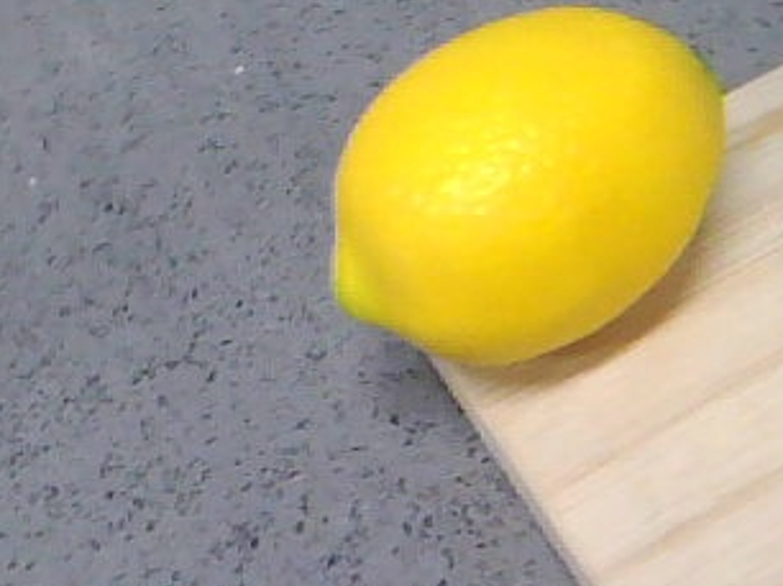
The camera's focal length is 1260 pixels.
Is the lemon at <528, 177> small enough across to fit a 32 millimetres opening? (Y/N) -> N
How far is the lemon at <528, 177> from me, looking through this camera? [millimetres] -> 227 millimetres
